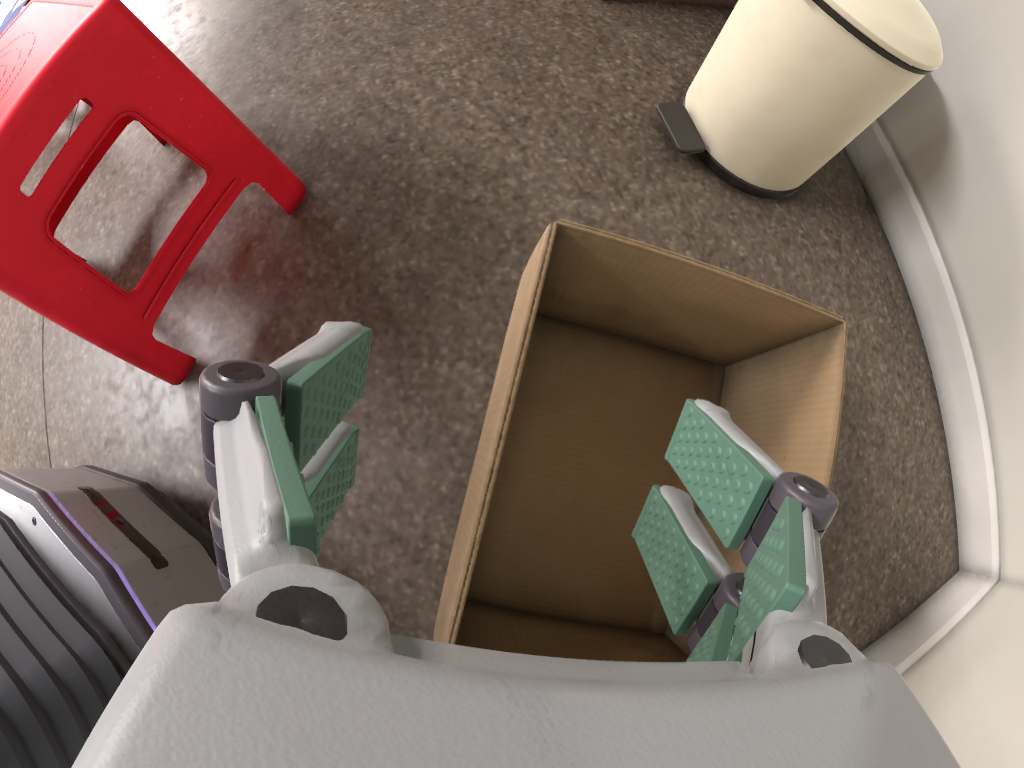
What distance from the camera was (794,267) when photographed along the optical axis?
619 millimetres

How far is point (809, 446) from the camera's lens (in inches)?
14.47

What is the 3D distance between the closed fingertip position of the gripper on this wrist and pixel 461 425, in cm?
43.6

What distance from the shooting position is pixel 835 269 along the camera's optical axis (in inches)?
24.61

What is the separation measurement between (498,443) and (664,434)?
1.046 ft

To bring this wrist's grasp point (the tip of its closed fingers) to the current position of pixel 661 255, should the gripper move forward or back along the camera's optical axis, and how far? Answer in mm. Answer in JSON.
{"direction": "forward", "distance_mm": 220}

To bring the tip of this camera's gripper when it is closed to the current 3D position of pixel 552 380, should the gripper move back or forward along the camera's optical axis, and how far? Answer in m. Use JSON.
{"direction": "forward", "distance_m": 0.440}

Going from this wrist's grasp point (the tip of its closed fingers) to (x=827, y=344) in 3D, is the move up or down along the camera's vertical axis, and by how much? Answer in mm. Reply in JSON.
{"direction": "up", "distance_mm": 57}

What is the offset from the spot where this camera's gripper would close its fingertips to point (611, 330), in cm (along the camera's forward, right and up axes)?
(44.1, 12.1, 8.6)

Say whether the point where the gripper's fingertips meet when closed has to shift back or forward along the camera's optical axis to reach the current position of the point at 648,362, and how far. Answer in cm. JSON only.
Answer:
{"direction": "forward", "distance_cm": 45.0}

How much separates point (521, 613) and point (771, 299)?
441mm

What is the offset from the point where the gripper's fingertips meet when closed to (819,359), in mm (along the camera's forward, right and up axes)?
(252, 289, 43)

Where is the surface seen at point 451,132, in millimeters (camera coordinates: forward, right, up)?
(612, -87, 363)

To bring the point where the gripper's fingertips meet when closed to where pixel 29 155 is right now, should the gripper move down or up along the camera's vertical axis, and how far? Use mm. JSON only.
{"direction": "up", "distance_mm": 206}

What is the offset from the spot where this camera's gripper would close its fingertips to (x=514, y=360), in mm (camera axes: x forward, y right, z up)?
(204, 1, 37)

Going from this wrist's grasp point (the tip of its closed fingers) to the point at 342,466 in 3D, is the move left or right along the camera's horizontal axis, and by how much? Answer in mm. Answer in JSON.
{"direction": "left", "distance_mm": 47}

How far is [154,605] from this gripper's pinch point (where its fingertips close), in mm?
402

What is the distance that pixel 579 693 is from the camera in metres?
0.03

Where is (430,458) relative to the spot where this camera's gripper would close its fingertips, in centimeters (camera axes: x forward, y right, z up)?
(42.3, -9.8, -6.8)

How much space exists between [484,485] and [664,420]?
0.33 metres
